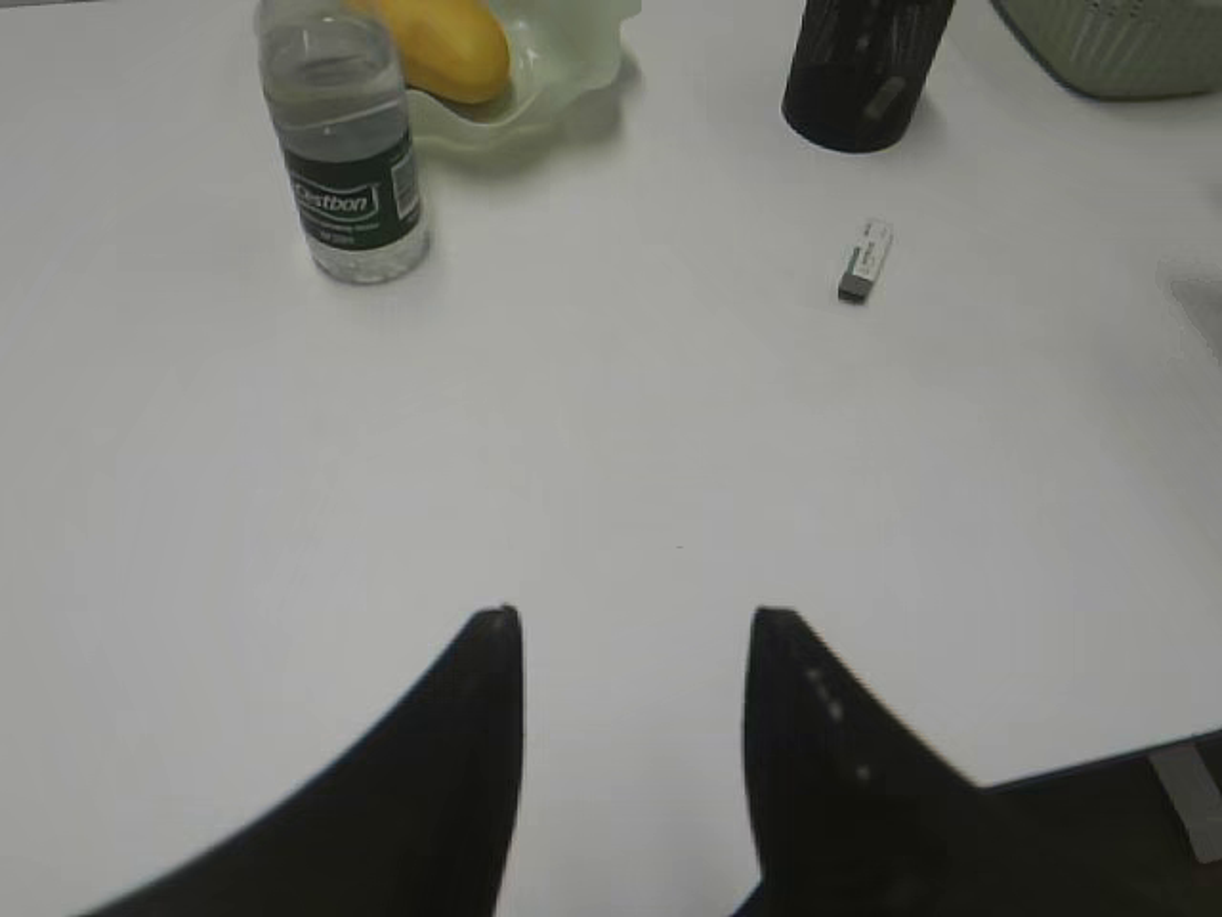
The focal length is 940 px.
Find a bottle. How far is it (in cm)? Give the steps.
Position in the image: (329, 62)
Endpoints: (281, 148), (407, 127)
Apparent size = sqrt((407 - 281)^2 + (148 - 127)^2) = 128 px
True size: about 5.6 cm
Depth = focal length * true size / apparent size = 940 * 5.6 / 128 = 41.1 cm
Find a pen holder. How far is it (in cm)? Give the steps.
Position in the image: (863, 56)
Endpoints: (796, 52), (923, 81)
Apparent size = sqrt((923 - 796)^2 + (81 - 52)^2) = 130 px
True size: about 7.6 cm
Depth = focal length * true size / apparent size = 940 * 7.6 / 130 = 55.0 cm
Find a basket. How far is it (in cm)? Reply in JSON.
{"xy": [1114, 48], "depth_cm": 61.0}
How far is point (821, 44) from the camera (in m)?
0.547
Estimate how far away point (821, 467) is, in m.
0.443
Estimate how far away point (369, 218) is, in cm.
44.6
